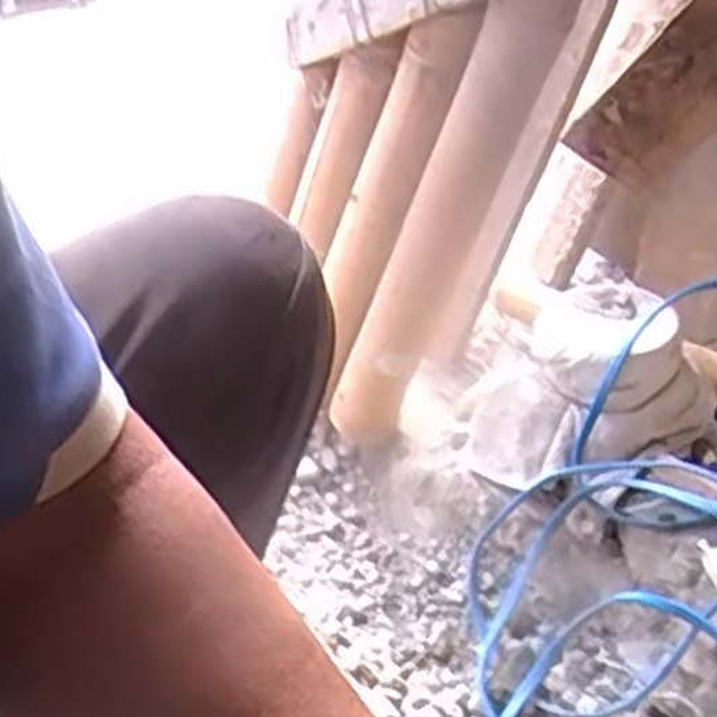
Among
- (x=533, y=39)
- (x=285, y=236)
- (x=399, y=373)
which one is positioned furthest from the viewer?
(x=399, y=373)

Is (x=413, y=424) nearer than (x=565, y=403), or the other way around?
(x=565, y=403)

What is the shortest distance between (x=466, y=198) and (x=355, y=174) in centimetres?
12.8

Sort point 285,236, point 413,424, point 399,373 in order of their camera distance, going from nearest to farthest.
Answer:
point 285,236
point 399,373
point 413,424

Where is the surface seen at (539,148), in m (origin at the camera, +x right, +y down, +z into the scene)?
(0.199, -0.231, 1.156)

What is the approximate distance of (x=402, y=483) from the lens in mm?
1068

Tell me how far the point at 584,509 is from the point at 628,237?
0.36 m

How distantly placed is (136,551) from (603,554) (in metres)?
0.68

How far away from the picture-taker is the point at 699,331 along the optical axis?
40.91 inches

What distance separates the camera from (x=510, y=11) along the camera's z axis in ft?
2.72

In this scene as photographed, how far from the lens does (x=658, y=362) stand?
89.6 centimetres

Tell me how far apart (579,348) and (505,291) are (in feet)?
1.00

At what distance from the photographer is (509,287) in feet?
4.00

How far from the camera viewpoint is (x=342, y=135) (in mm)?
1014

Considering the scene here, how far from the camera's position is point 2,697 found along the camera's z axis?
12.81 inches

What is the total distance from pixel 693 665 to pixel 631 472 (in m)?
0.15

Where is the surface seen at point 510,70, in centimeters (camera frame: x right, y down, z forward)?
(12.5, -23.7, 86.2)

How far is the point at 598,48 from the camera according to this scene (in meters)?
1.14

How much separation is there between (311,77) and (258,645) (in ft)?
2.63

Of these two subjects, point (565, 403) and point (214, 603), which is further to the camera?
point (565, 403)

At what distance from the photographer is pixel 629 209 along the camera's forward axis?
1.14 meters

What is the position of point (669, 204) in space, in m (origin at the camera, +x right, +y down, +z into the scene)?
(0.324, -0.161, 1.107)
